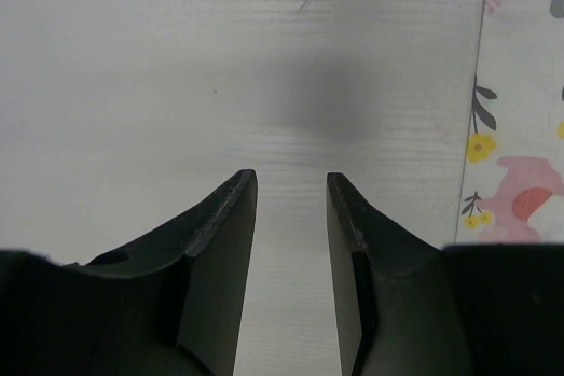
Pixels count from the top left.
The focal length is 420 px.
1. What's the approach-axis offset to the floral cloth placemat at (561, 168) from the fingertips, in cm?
around 2.8 cm
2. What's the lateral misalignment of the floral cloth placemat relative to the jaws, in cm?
12.3 cm right
